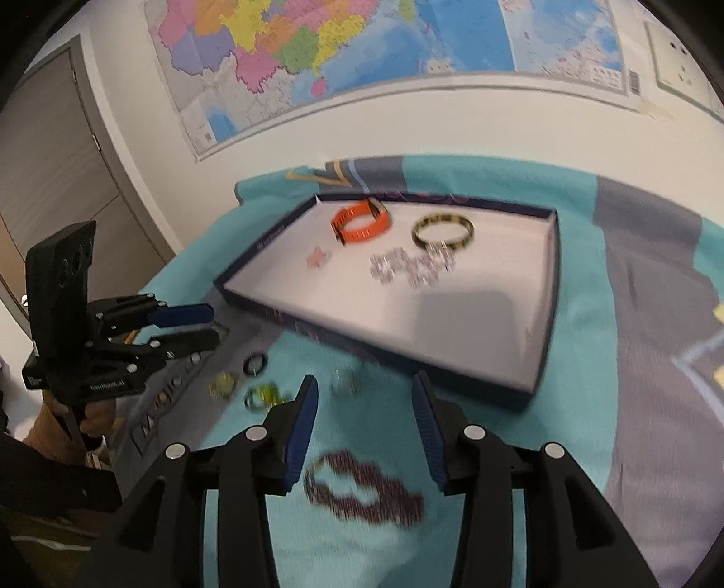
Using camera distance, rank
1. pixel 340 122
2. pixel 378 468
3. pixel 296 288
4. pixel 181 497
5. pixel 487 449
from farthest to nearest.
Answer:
pixel 340 122 → pixel 296 288 → pixel 378 468 → pixel 487 449 → pixel 181 497

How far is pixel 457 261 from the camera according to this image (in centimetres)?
22.8

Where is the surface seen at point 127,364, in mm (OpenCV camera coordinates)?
(-152, 33, 128)

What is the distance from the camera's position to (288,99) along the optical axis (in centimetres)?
35.0

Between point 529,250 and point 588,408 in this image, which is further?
point 529,250

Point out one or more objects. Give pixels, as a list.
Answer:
- dark red bead bracelet (362, 491)

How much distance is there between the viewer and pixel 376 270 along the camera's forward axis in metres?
0.249

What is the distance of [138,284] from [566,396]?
161.5 cm

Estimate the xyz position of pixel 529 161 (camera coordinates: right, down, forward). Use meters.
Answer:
(0.198, -0.180, 0.251)

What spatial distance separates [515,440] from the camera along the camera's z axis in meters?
0.123

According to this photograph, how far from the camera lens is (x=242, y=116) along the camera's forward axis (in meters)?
0.418

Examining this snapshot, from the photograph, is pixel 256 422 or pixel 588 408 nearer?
pixel 588 408

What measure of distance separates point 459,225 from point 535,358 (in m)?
0.167

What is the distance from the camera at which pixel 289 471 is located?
6.7cm

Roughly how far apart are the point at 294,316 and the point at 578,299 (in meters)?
0.216

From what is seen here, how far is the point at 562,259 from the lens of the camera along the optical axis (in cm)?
19.5

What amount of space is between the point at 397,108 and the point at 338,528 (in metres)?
0.430

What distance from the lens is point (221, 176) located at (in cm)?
60.6
